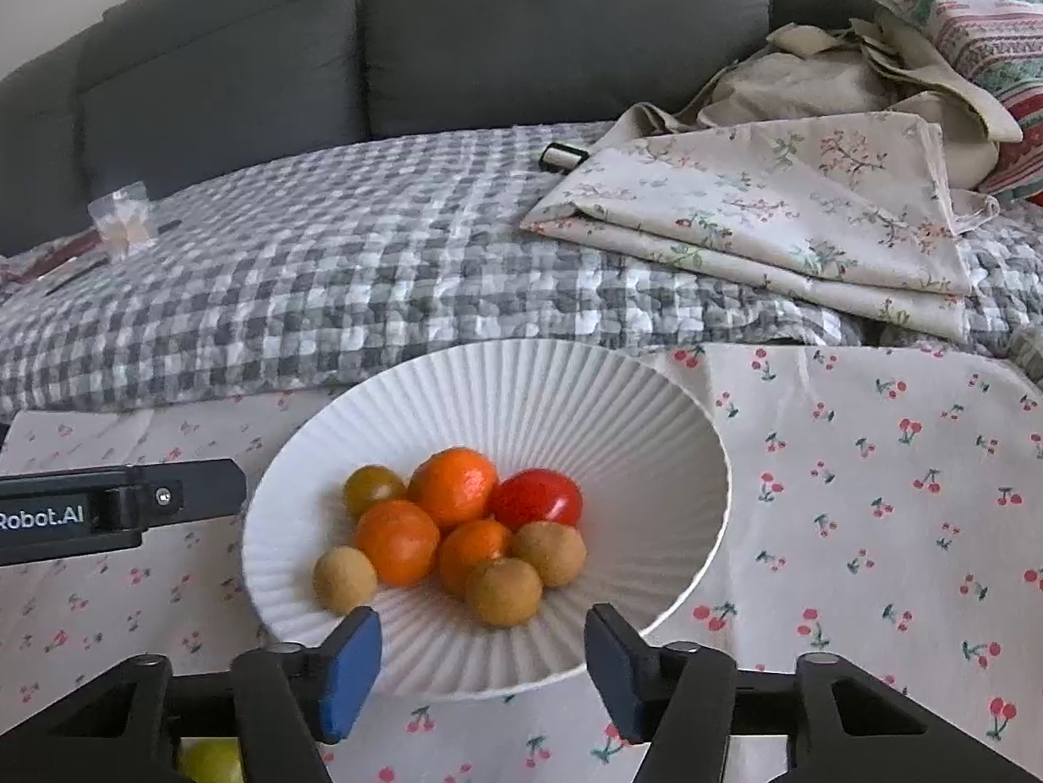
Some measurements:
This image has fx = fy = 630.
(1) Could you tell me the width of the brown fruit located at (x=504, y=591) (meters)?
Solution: 0.028 m.
